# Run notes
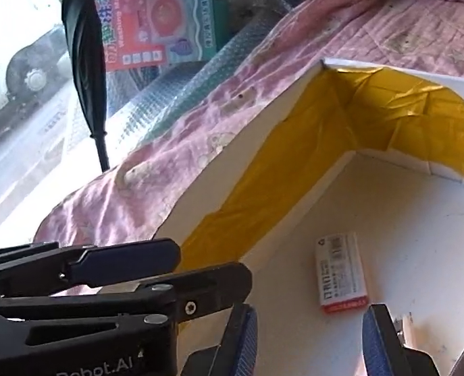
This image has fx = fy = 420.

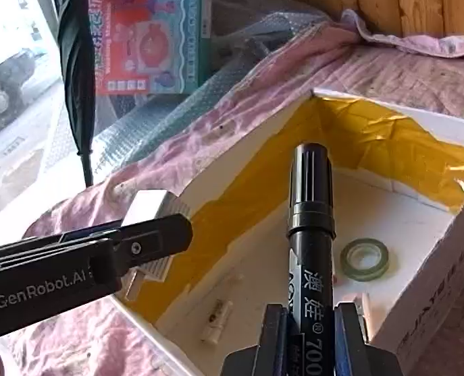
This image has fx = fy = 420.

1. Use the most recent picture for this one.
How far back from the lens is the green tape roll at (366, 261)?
Roughly 38.7 cm.
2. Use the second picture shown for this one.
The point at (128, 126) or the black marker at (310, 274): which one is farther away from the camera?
The point at (128, 126).
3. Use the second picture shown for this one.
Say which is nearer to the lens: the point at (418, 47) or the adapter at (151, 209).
The adapter at (151, 209).
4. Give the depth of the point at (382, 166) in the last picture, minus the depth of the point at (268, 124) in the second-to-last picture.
8.9 cm.
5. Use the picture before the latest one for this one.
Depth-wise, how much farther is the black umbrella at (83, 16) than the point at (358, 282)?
Roughly 36.1 cm.
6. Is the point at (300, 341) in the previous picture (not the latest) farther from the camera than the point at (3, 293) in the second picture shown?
Yes.
